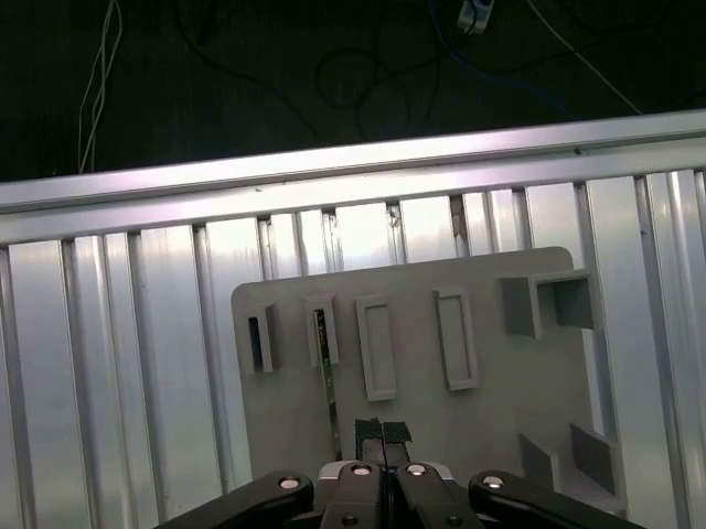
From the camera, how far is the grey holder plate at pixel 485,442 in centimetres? 26.0 cm
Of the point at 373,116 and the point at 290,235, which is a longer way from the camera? The point at 373,116
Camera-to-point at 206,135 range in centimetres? 109.7 cm
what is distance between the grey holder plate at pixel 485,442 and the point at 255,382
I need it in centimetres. 14.2 cm
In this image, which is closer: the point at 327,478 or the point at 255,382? The point at 327,478
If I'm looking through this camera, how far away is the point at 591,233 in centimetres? 27.5 cm
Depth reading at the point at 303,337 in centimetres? 25.8 cm
